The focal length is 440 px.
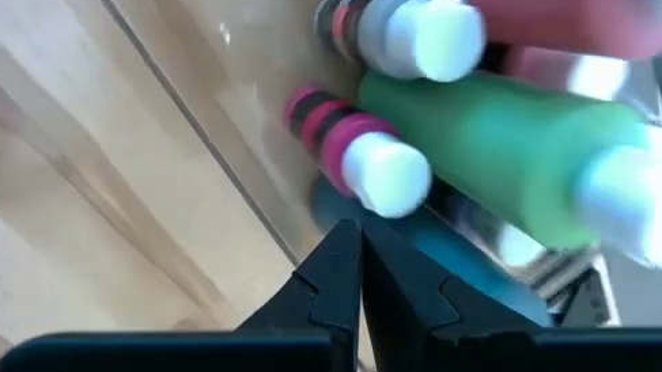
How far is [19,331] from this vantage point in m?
0.23

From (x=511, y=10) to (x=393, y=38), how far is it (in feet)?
0.13

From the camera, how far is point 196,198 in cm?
24.0

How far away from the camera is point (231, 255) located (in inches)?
10.20

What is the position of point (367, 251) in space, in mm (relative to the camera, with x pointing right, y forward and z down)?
(8, 92, 13)

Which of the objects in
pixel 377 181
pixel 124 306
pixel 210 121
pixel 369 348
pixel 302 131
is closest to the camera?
pixel 377 181

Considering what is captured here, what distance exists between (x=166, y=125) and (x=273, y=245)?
0.307 ft

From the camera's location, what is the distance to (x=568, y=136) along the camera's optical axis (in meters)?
0.13

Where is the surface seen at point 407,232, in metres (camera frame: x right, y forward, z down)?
(0.029, 0.172, 0.018)

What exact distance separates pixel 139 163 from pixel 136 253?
0.170ft

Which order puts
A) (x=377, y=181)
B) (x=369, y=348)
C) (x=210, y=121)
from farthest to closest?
1. (x=369, y=348)
2. (x=210, y=121)
3. (x=377, y=181)

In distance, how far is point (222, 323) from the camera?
0.28 meters

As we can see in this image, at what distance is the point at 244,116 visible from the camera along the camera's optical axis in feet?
0.76

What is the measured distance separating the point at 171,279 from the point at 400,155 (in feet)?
0.54

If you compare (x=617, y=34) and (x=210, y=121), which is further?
(x=210, y=121)

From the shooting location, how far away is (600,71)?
6.26 inches

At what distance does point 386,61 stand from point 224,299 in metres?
0.18

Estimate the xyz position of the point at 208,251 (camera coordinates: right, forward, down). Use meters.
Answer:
(-0.070, 0.254, 0.037)

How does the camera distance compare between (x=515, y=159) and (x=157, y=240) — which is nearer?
(x=515, y=159)

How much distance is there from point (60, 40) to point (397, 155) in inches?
6.25

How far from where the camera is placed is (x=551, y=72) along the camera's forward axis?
160mm

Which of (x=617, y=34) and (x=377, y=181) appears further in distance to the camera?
(x=377, y=181)

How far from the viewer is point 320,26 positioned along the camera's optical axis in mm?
219
